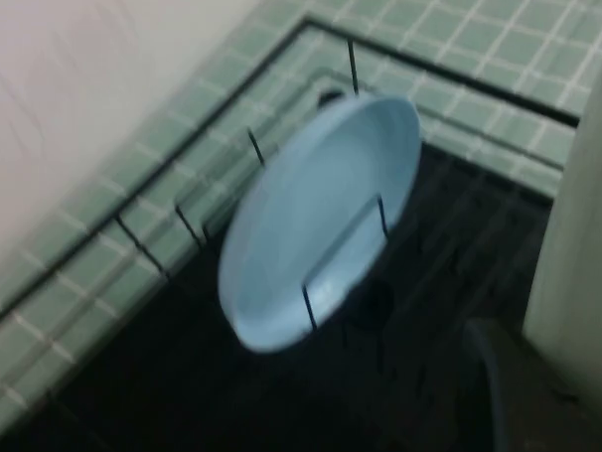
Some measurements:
**is the point at (x=267, y=91) behind the point at (x=314, y=302) depth-wise
Reply YES or NO.**
YES.

**From this vantage point, how far off is the point at (x=371, y=254) (millimeters)?**
About 450 millimetres.

**How much distance separates the camera from the light blue plate @ (x=316, y=224) (millimeters)?**
About 388 millimetres.

**Give me the range from the camera to the point at (x=340, y=135). Answer in millimeters.**
About 356 millimetres.

**For this image, determine the depth of the point at (x=511, y=64). Answer in millimeters.**
About 531 millimetres.

**How much extra distance from the camera does the point at (x=234, y=138) have compared with the point at (x=506, y=100) (millimeters)?**
About 158 millimetres.

**Taking depth into account, what's the distance between the light blue plate @ (x=316, y=224) and the point at (x=371, y=254) (millimeters)?**
About 79 millimetres.

**How long would a straight line from the point at (x=314, y=302) to the point at (x=234, y=138) be (millimeters)?**
About 205 millimetres.

